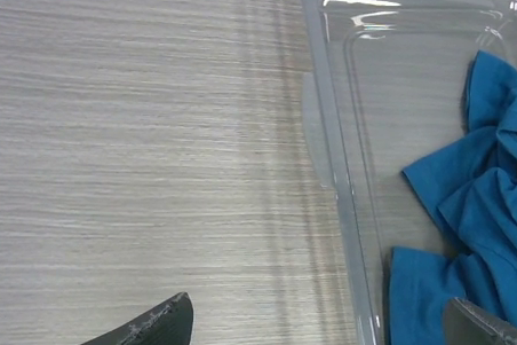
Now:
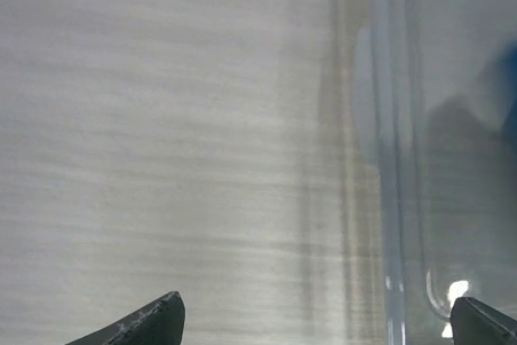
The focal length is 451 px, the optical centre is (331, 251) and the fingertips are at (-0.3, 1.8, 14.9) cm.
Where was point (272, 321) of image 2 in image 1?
[253, 339]
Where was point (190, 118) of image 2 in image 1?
[161, 163]
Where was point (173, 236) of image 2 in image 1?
[153, 270]
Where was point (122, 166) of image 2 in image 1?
[101, 211]
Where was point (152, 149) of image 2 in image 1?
[128, 193]
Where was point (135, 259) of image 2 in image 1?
[119, 294]
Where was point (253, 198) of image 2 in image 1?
[225, 229]
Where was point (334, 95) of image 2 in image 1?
[289, 134]
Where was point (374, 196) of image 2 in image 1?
[334, 217]
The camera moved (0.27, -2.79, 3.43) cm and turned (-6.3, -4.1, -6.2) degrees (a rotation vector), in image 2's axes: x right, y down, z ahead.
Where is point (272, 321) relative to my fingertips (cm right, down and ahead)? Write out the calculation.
Match in image 1: (253, 339)
Lens distortion: small
Without the rotation = (253, 339) rotated by (6.3, 4.1, 6.2) degrees = (281, 281)
Parallax in y = 281 - 321 = -40 px
Pixels from centre = 281 - 251 = 30 px
Depth = (focal length * move down - pixels from centre * move ahead) / parallax = (451 * (-2.79) - 30 * 3.43) / (-40) = (-1258.29 - 102.9) / (-40) = -1361.19 / (-40) = 34.0 cm
Right of the camera = (x - centre x) * depth / focal length = (272 - 331) * 34.0 / 451 = -4.4 cm
Down from the camera = (y - centre y) * depth / focal length = (321 - 251) * 34.0 / 451 = 5.3 cm
Offset = (right, down, depth) - fingertips = (-4.4, 5.3, 34.0) - (-0.3, 1.8, 14.9) = (-4.1, 3.5, 19.1) cm
Between the fingers? no
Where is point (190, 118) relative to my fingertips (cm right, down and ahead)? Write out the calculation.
Match in image 1: (161, 163)
Lens distortion: small
Without the rotation = (161, 163) rotated by (6.3, 4.1, 6.2) degrees = (206, 97)
Parallax in y = 97 - 118 = -21 px
Pixels from centre = 97 - 251 = -154 px
Depth = (focal length * move down - pixels from centre * move ahead) / parallax = (451 * (-2.79) - (-154) * 3.43) / (-21) = (-1258.29 - (-528.22)) / (-21) = -730.07 / (-21) = 34.8 cm
Right of the camera = (x - centre x) * depth / focal length = (190 - 331) * 34.8 / 451 = -10.9 cm
Down from the camera = (y - centre y) * depth / focal length = (118 - 251) * 34.8 / 451 = -10.3 cm
Offset = (right, down, depth) - fingertips = (-10.9, -10.3, 34.8) - (-0.3, 1.8, 14.9) = (-10.6, -12.1, 19.9) cm
Between the fingers? no
